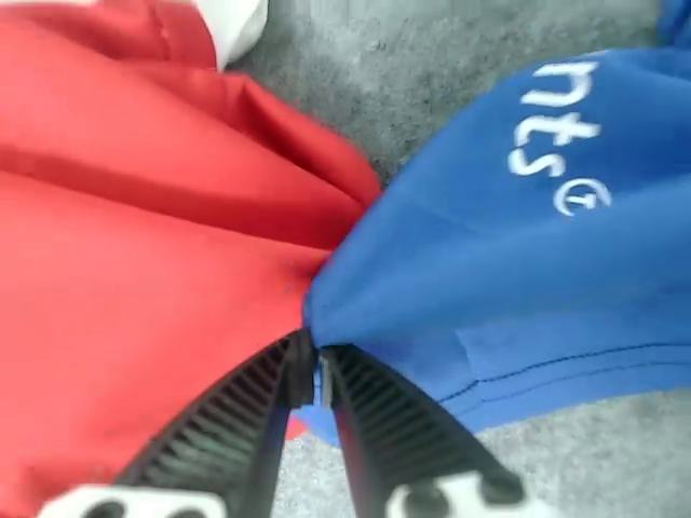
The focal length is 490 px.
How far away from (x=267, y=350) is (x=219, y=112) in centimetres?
6.3

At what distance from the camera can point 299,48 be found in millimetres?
169

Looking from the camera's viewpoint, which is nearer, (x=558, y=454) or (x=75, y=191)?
(x=75, y=191)

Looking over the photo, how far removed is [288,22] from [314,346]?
11.1 cm

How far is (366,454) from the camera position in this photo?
0.09 m

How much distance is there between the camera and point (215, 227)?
12.8cm

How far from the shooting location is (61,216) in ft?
0.36

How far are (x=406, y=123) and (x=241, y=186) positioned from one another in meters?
0.07

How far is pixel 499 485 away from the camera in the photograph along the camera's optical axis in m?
0.08

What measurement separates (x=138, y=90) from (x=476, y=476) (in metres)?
0.10

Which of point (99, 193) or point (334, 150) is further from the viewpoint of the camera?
point (334, 150)

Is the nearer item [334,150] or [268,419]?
[268,419]

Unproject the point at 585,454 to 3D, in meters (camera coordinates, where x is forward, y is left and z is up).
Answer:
(0.197, -0.098, -0.079)

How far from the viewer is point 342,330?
132 mm

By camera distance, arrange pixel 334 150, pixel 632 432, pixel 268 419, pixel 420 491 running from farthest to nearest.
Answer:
pixel 632 432, pixel 334 150, pixel 268 419, pixel 420 491

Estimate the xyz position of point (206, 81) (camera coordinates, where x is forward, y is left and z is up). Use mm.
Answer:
(123, 34, 45)

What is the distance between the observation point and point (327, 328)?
13.2cm

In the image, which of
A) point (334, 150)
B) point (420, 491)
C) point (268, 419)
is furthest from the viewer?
point (334, 150)

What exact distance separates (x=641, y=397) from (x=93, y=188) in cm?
20.3

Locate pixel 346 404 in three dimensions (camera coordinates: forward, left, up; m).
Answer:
(0.103, -0.001, -0.031)

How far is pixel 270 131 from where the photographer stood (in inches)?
5.57

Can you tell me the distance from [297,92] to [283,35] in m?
0.02

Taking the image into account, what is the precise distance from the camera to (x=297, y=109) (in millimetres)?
174
